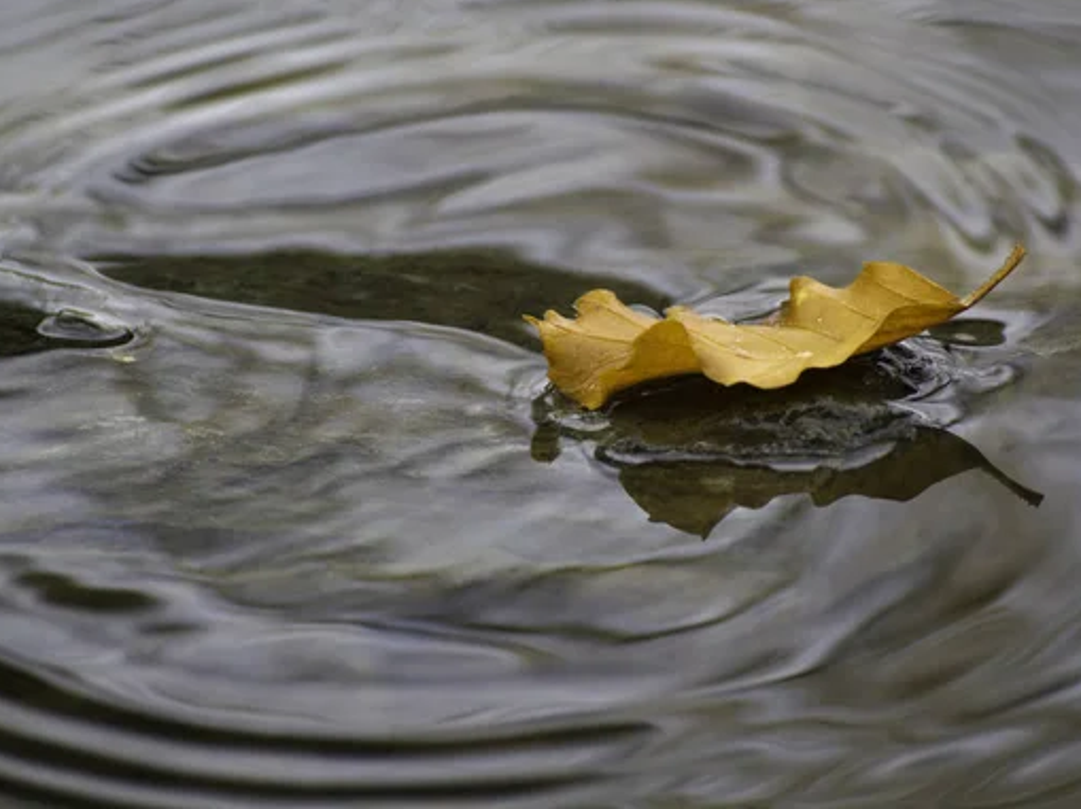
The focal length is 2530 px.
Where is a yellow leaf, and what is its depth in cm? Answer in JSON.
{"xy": [746, 351], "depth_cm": 52.1}
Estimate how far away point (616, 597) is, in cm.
47.0
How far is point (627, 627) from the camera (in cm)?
46.3
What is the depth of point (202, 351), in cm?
56.2
